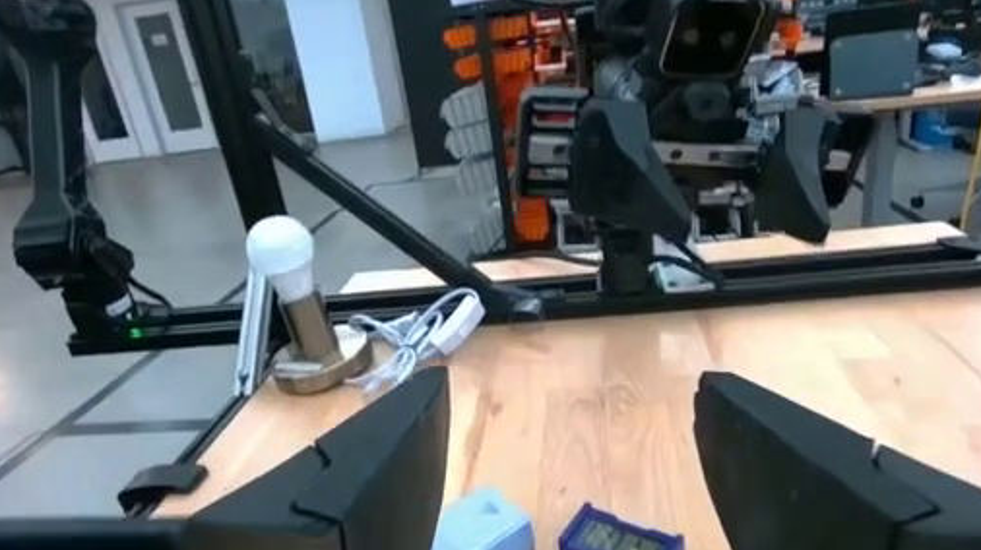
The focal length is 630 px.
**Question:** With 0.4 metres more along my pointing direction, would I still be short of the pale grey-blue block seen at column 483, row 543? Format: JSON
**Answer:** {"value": false}

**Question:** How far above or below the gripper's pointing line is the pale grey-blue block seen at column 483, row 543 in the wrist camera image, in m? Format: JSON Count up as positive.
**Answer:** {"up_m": -0.197}

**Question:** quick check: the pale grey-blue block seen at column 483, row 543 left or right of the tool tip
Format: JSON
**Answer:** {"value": "left"}

